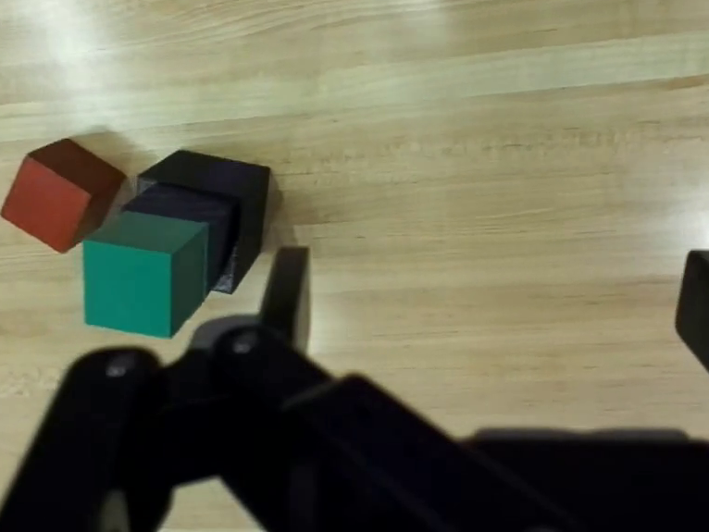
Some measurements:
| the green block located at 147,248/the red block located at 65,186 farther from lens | the red block |
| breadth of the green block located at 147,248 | 6.1 cm |
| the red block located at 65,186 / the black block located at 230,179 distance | 10.7 cm |
